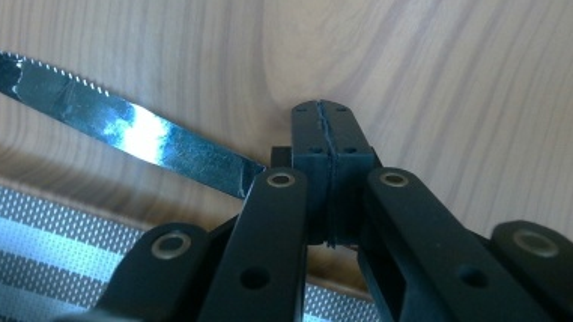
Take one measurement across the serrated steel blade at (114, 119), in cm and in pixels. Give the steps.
Real size ≈ 1.5 cm
Edges: (104, 142), (124, 100)
Size in pixels = sqrt((124 - 104)^2 + (142 - 100)^2) = 47 px
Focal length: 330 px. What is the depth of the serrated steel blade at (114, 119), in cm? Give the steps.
Distance = focal length * real size / size in pixels = 330 * 1.5 / 47 = 10.5 cm
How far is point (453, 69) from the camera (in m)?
0.11
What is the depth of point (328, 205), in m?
0.08
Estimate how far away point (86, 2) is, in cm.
10.3
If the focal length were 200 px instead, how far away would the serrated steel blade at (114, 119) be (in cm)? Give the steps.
Distance = focal length * real size / size in pixels = 200 * 1.5 / 47 = 6.4 cm
